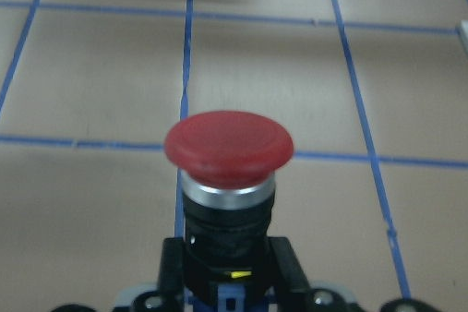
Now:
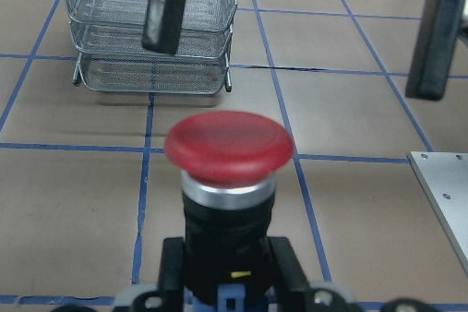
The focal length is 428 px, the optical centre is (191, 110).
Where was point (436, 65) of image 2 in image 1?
moved
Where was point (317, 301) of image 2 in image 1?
on the gripper
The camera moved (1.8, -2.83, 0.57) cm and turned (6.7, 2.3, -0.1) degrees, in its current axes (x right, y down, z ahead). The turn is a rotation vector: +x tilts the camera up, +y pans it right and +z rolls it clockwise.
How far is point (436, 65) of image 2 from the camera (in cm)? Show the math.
Same point in image 1: it moved, so can't triangulate
Estimated depth ≈ 15.0 cm
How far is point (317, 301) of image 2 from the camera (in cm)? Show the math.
Same point in image 1: it moves with the camera, so can't triangulate
Estimated depth ≈ 11.2 cm
